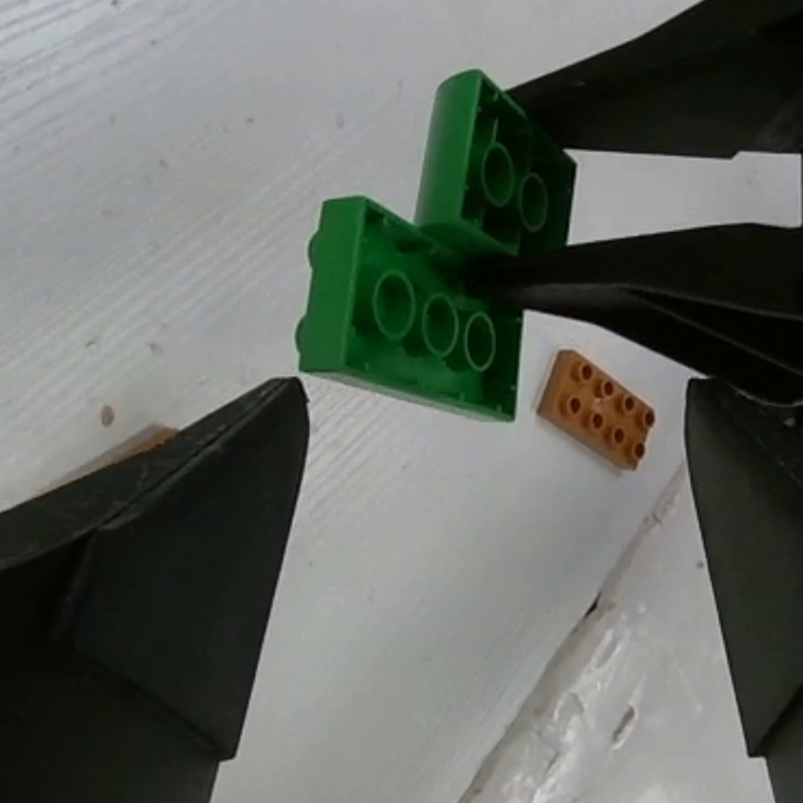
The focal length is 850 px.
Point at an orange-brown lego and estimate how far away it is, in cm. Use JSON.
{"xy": [598, 407], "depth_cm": 38.4}
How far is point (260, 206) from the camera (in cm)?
28.8
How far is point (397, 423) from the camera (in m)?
0.32
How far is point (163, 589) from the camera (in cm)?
9.2
